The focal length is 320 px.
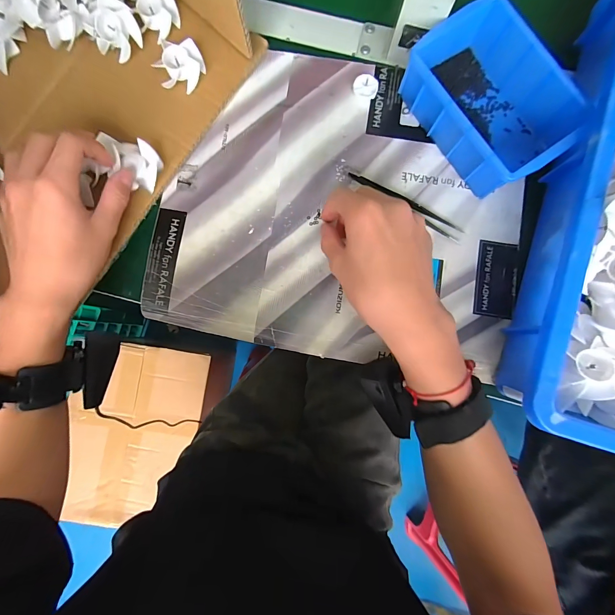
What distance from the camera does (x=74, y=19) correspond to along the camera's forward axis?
28.5 centimetres

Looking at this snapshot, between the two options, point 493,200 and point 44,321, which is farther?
point 493,200

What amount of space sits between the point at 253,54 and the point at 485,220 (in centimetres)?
28.4

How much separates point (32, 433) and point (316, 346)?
24.0 centimetres

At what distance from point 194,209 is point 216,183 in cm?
3.4

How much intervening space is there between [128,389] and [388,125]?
0.74m

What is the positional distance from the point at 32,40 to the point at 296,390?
1.640 ft

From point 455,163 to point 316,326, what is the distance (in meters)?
0.20

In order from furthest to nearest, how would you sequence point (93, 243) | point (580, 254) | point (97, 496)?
point (97, 496) → point (93, 243) → point (580, 254)

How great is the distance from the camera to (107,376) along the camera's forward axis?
11.94 inches

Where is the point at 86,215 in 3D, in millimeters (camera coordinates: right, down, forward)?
(-177, -73, 250)

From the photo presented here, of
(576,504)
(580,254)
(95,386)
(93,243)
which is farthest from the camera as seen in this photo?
(576,504)

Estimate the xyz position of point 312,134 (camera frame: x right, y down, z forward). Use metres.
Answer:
(0.004, -0.173, 0.319)

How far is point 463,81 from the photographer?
31.6 cm

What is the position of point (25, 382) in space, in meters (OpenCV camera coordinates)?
(-0.213, 0.057, 0.235)

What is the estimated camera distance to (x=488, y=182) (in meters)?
0.29

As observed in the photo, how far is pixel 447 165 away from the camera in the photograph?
0.32m

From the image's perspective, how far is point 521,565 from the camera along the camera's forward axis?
0.23m

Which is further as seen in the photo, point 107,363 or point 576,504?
point 576,504

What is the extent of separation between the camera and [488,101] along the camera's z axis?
12.42 inches

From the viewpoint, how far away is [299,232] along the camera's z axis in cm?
30.8

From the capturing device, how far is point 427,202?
0.31 m

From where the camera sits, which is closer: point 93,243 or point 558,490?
point 93,243
